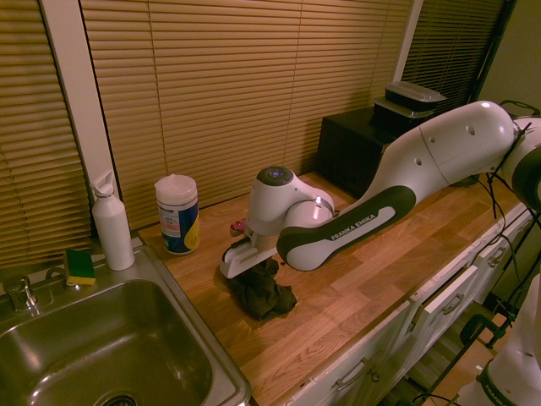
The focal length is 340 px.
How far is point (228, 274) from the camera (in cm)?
74.3
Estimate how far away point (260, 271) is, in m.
0.889
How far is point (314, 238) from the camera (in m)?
0.581
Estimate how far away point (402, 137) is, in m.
0.560
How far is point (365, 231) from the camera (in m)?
0.564
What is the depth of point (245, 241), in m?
0.726
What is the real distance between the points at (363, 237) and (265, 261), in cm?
33.9
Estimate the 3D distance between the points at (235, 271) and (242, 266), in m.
0.020
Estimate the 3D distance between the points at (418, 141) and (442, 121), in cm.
4.5
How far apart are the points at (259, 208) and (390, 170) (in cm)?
25.4
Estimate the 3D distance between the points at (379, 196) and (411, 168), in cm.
6.5
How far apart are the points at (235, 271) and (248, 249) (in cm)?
6.2
